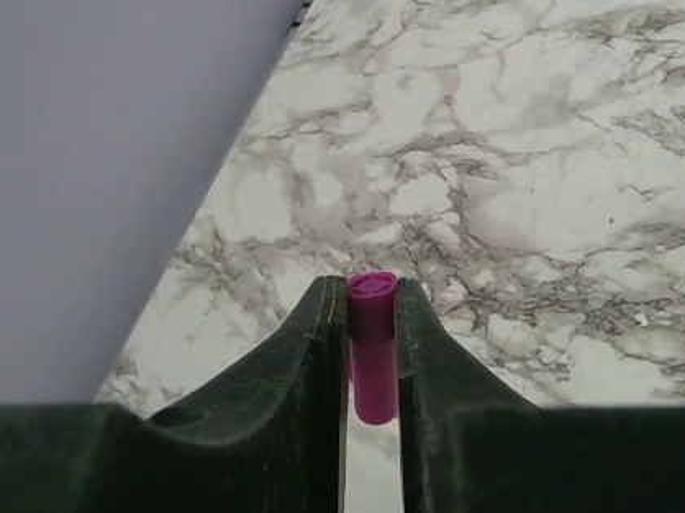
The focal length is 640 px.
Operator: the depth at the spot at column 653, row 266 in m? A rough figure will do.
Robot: 0.39 m
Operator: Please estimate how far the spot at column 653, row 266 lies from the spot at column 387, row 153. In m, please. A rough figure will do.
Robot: 0.25 m
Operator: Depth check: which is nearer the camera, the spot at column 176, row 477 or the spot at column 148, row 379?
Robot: The spot at column 176, row 477
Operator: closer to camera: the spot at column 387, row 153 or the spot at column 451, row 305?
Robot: The spot at column 451, row 305
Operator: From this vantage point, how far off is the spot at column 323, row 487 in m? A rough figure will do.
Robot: 0.10 m
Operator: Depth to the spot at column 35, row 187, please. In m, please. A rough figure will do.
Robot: 0.61 m
